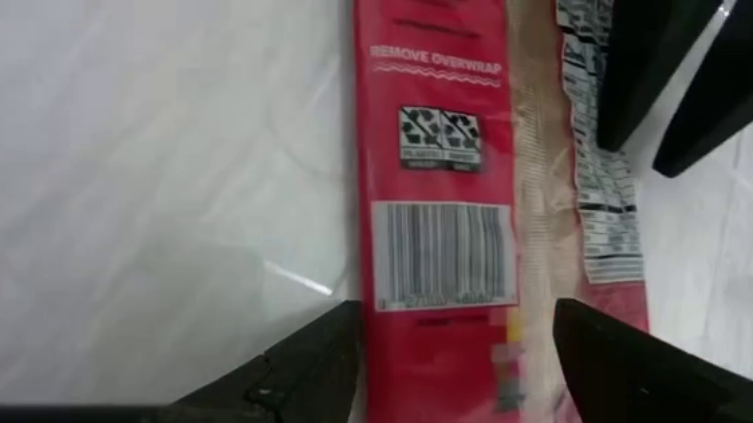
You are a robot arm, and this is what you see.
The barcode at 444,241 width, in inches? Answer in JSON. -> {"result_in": 1.1}
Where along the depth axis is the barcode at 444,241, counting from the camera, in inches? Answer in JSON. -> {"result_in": 4.5}
